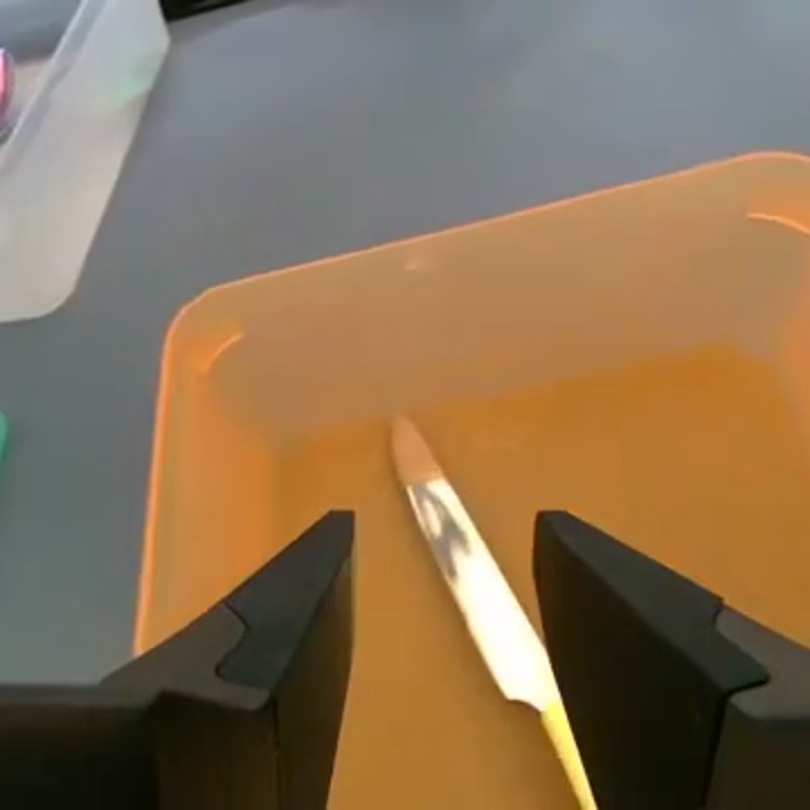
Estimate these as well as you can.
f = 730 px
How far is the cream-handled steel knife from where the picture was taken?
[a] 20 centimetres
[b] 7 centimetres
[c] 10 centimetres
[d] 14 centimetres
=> [a]
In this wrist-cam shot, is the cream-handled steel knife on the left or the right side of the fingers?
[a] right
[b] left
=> [a]
